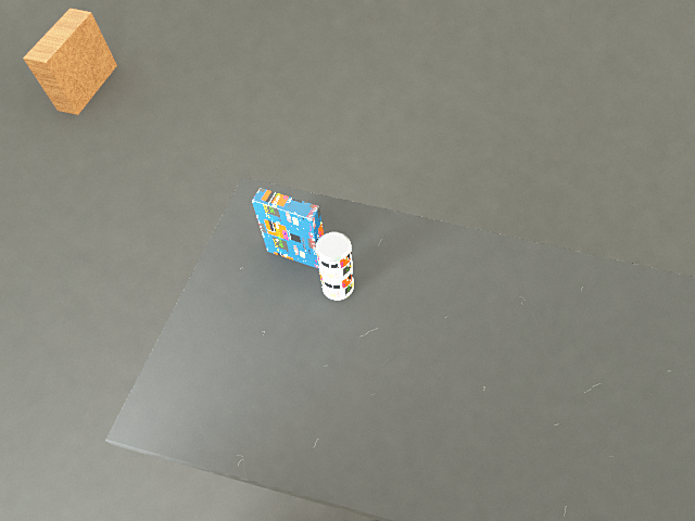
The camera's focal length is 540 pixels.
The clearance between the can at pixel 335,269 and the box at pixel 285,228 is 2.2 centimeters.
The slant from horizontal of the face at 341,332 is 0 degrees.
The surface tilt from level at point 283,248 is 90 degrees.
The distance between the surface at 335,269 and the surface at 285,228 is 11.7 centimeters.
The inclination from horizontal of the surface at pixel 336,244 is 0 degrees.
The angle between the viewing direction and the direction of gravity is 31 degrees.
